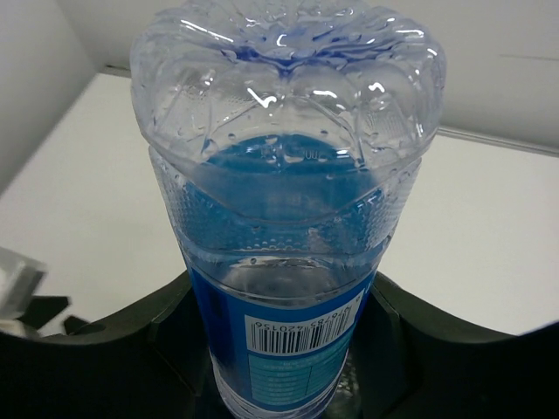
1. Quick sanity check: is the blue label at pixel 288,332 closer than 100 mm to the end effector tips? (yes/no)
yes
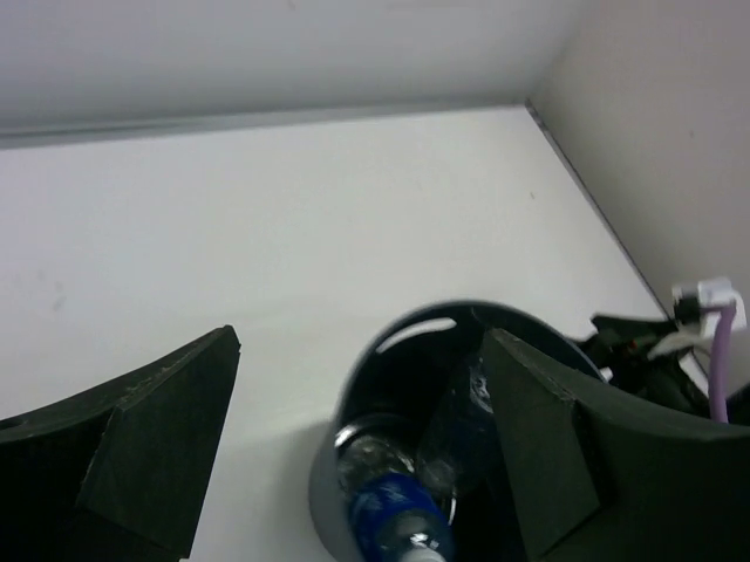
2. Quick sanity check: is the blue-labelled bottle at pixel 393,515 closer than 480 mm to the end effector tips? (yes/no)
yes
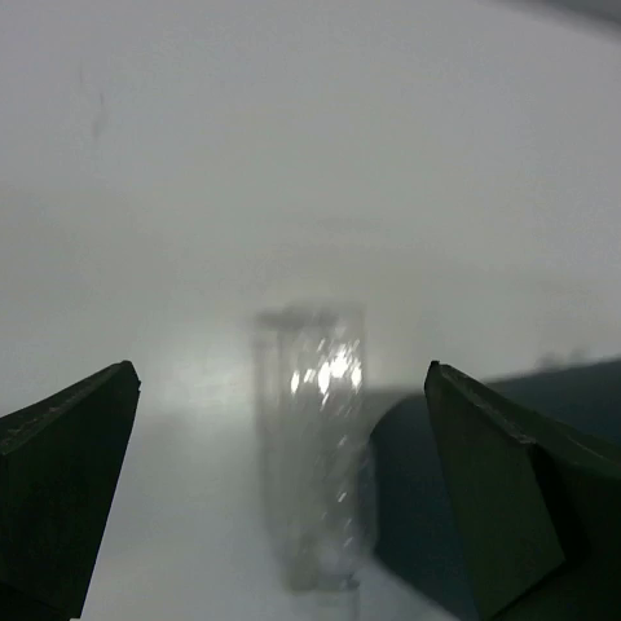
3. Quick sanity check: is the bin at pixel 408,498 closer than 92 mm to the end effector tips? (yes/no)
no
